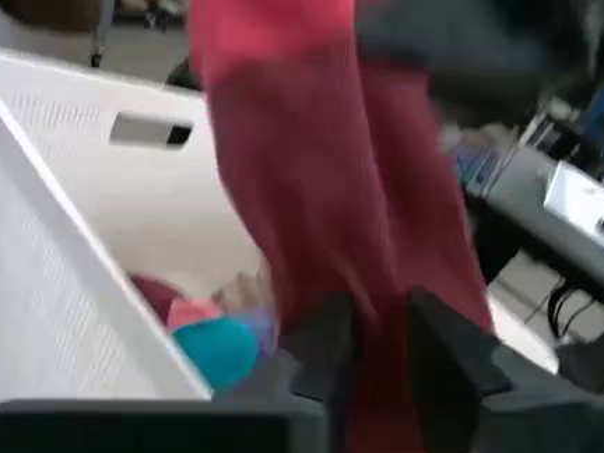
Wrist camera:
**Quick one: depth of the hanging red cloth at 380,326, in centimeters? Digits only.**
9.7

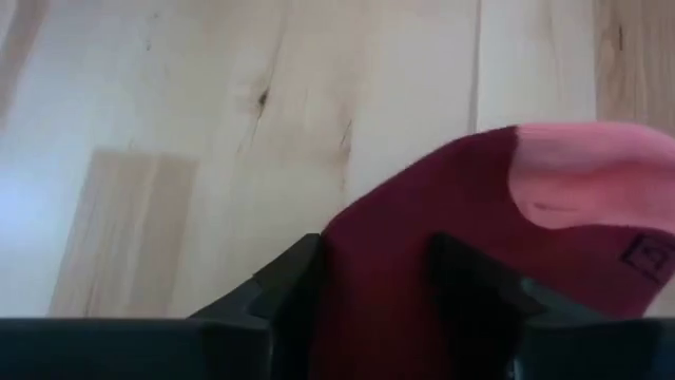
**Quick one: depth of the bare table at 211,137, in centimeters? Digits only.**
11.3

